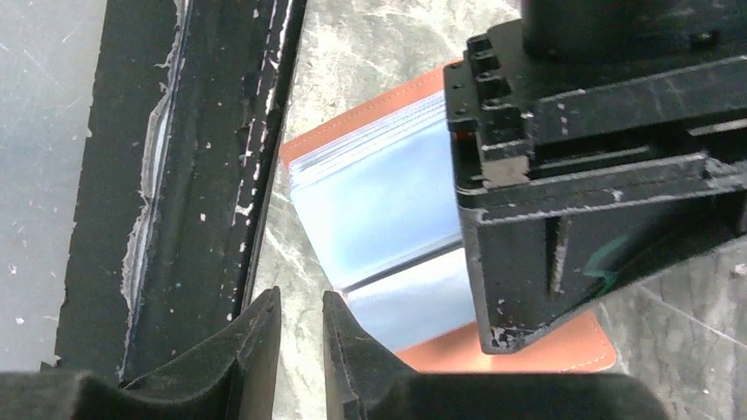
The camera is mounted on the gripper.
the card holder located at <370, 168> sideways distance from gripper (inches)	right: 1.2
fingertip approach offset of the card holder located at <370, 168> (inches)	3.2
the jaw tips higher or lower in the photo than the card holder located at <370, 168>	lower
